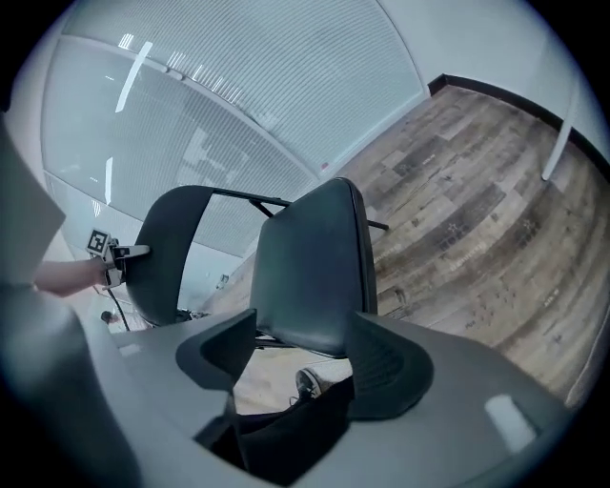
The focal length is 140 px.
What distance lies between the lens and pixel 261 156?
33.97 inches

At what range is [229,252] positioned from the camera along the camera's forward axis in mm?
1501

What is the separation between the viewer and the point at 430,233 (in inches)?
19.58

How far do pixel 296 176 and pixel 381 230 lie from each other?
72.0 cm

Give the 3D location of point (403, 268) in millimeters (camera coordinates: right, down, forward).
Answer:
(423, 107, 535)

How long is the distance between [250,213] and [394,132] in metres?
1.294

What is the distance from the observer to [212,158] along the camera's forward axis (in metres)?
0.786

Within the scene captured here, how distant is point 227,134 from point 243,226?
2.566 ft

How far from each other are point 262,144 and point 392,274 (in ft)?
3.395

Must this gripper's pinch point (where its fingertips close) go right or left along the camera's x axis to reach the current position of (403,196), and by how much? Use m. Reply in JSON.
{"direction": "right", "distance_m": 0.511}

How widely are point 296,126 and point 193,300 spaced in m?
3.233

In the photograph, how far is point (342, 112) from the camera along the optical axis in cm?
72.6

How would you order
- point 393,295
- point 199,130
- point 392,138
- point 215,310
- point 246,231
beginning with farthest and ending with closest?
point 215,310 → point 246,231 → point 392,138 → point 199,130 → point 393,295

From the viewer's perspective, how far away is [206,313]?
85.02 inches

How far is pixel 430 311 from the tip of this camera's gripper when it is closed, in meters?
0.610

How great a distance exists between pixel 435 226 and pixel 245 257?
5.563 feet

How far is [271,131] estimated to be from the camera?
74.9cm

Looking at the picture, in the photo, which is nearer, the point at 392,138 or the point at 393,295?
the point at 393,295

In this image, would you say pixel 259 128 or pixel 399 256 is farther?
pixel 259 128

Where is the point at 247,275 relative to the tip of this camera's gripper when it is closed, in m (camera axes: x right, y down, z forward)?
(-0.606, 0.304, 1.380)

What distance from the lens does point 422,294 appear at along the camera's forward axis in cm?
45.2

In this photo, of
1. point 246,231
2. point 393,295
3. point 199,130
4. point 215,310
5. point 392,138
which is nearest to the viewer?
point 393,295

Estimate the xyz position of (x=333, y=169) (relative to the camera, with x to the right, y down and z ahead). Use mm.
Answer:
(224, -565, 1018)

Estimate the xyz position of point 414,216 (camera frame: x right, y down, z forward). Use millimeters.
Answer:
(509, -121, 564)

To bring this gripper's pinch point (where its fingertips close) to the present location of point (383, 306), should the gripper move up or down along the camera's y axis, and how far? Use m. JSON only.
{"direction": "down", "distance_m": 0.215}

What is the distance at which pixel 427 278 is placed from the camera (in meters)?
0.457

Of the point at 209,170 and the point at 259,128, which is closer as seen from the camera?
the point at 259,128
